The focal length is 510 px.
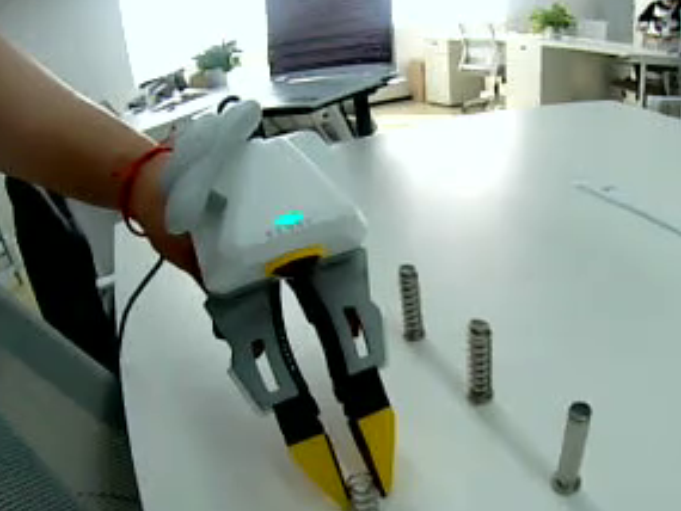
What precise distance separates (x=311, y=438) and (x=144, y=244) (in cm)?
51.9

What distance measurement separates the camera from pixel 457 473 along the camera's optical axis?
0.828 feet

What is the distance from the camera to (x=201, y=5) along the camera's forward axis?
3869 millimetres

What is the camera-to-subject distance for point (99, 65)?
12.032 feet

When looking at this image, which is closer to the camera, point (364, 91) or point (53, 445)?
point (53, 445)

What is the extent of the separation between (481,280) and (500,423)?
17.0 cm

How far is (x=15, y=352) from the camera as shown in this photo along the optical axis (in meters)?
0.333

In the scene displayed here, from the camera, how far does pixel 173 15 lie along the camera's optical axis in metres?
3.814

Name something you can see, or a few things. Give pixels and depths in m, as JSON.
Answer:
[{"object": "sprung pin", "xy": [412, 302], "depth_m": 0.352}]

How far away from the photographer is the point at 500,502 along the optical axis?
229 millimetres

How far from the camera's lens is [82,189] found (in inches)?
11.22

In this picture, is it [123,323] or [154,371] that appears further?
[123,323]

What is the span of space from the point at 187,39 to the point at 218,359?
167.40 inches

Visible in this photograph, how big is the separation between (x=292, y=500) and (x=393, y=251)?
29.1 centimetres

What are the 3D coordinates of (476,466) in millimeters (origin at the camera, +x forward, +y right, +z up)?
(254, 74, -116)

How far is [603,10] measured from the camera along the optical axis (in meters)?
4.906

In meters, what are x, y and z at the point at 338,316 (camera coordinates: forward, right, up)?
(0.251, -0.001, -0.030)

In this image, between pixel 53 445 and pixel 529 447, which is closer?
pixel 529 447
